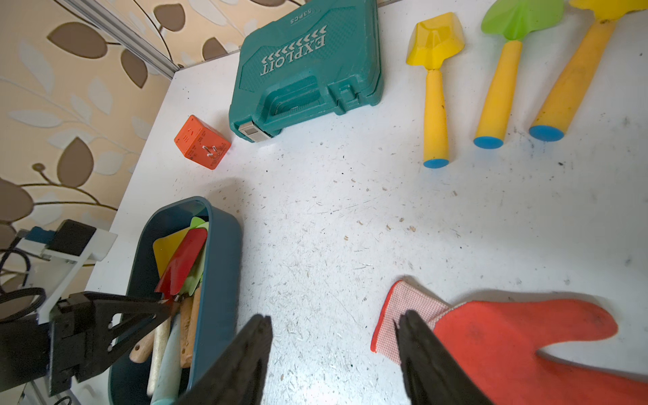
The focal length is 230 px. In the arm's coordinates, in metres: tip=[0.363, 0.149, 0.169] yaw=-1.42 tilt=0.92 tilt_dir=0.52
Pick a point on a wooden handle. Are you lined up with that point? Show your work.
Wooden handle: at (563, 100)
Spot straight below the gripper: (395, 308)
Offset right in the image ≈ 0.163 m
Offset up in the image ≈ 0.161 m
Image right, in the arm's axes = (cos(yaw), sin(yaw)) = (cos(-1.42), sin(-1.42)) = (0.150, -0.989)
Image up, in the arm's axes = (-sin(yaw), cos(yaw)) = (0.989, 0.150)
Move = offset right × image right + offset up × image up = 0.163 × (0.150, -0.989) + 0.161 × (0.989, 0.150) = (0.184, -0.137) m
Goal = tip + move = (0.363, 0.149) + (0.184, -0.137) = (0.547, 0.012) m
Length of the move = √(0.184² + (-0.137)²) = 0.229 m
Lined up (within 0.02 m)? 0.229 ≥ 0.02, so no
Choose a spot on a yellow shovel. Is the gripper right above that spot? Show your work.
Yellow shovel: at (437, 37)
Spot straight below the gripper: (395, 308)
Offset right in the image ≈ 0.079 m
Offset up in the image ≈ 0.279 m
Image right, in the arm's axes = (cos(yaw), sin(yaw)) = (cos(-1.42), sin(-1.42)) = (0.150, -0.989)
Image up, in the arm's axes = (-sin(yaw), cos(yaw)) = (0.989, 0.150)
Move = offset right × image right + offset up × image up = 0.079 × (0.150, -0.989) + 0.279 × (0.989, 0.150) = (0.288, -0.036) m
Goal = tip + move = (0.363, 0.149) + (0.288, -0.036) = (0.651, 0.113) m
Length of the move = √(0.288² + (-0.036)²) = 0.290 m
Lined up (within 0.02 m)? 0.290 ≥ 0.02, so no
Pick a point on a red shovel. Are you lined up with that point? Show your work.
Red shovel: at (183, 259)
Spot straight below the gripper: (395, 308)
Offset right in the image ≈ -0.289 m
Offset up in the image ≈ 0.051 m
Image right, in the arm's axes = (cos(yaw), sin(yaw)) = (cos(-1.42), sin(-1.42)) = (0.150, -0.989)
Image up, in the arm's axes = (-sin(yaw), cos(yaw)) = (0.989, 0.150)
Move = offset right × image right + offset up × image up = -0.289 × (0.150, -0.989) + 0.051 × (0.989, 0.150) = (0.007, 0.293) m
Goal = tip + move = (0.363, 0.149) + (0.007, 0.293) = (0.370, 0.442) m
Length of the move = √(0.007² + 0.293²) = 0.293 m
Lined up (within 0.02 m)? 0.293 ≥ 0.02, so no
